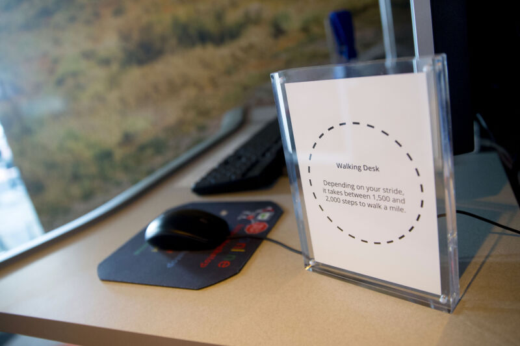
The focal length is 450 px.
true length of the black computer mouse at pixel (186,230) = 11 cm
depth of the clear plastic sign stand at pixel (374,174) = 40 cm
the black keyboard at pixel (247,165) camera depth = 77 cm
